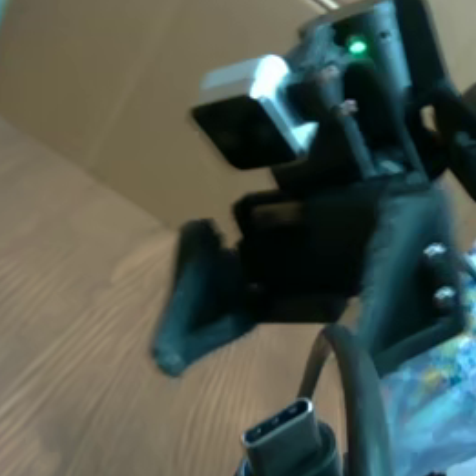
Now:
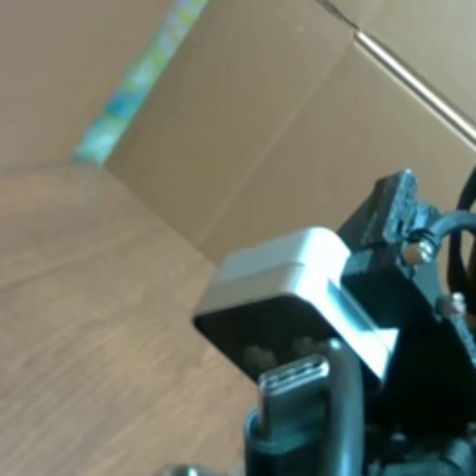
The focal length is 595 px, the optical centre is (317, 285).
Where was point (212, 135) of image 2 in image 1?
[83, 49]
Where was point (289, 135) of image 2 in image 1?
[165, 41]
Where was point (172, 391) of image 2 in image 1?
[84, 313]
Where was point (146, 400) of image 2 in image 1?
[58, 325]
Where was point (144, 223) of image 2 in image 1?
[26, 151]
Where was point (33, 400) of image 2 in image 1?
out of view
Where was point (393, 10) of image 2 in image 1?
out of view
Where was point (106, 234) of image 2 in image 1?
out of view
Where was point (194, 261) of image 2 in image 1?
[87, 186]
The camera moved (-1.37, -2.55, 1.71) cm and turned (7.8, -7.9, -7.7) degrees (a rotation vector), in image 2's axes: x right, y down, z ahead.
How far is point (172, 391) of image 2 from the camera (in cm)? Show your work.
Match in image 1: (84, 313)
Lens distortion: small
Without the rotation = (84, 313) rotated by (-7.8, 7.9, 7.7) degrees = (165, 367)
Parallax in y = 367 − 391 = -24 px
Pixels from centre = 367 − 285 = 82 px
Depth = (focal length × move down − pixels from centre × move ahead) ÷ parallax = (595 × (-2.55) − 82 × 1.71) ÷ (-24) = (-1517.25 − 140.22) ÷ (-24) = -1657.47 ÷ (-24) = 69.1 cm
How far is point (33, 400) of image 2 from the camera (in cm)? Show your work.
Match in image 1: out of view, so can't triangulate
Depth ≈ 55.1 cm
